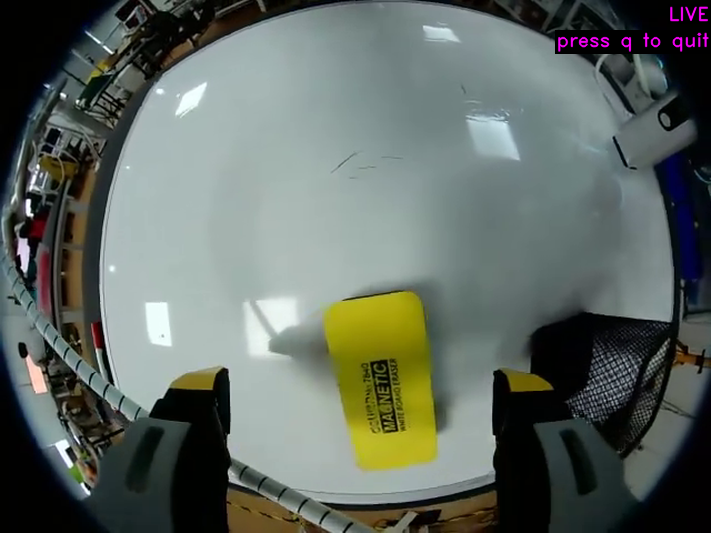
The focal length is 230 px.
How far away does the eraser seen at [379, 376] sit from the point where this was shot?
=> 11 cm.
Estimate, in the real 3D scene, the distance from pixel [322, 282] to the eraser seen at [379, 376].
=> 6 cm.
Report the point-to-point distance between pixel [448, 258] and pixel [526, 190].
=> 9 cm.
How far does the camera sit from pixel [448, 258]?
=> 13 cm.
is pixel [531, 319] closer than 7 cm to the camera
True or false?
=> False.
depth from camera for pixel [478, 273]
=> 13 cm.
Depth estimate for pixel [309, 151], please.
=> 14 cm.
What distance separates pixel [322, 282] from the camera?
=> 14 cm.
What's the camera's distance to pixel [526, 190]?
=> 13 cm.
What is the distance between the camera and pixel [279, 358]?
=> 14 cm.
